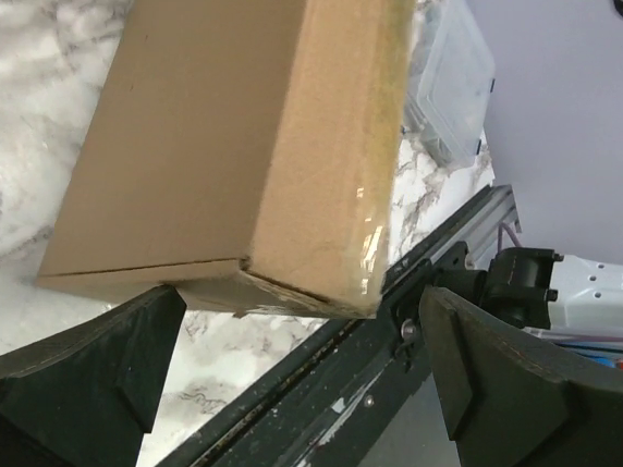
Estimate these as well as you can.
Is point (598, 218) more remote from the camera than point (96, 249)? yes
Is point (232, 414) more remote from the camera than point (12, 280)? yes
Is point (208, 456) more remote from the camera than point (527, 457)? yes
Taking depth into account, what's the distance between point (232, 414) and point (598, 218) (cm)? The Euclidean distance from point (232, 414) to point (598, 218) measures 64.4 cm.
How far is point (237, 110) from me, looking through this camera (cm)? Point (237, 110) has a depth from the camera of 14.6 cm.
